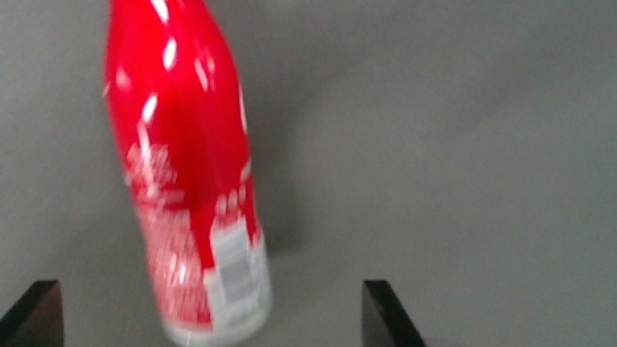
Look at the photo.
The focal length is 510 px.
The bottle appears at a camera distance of 16.5 centimeters.
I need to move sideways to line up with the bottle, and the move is 1.2 centimeters left.
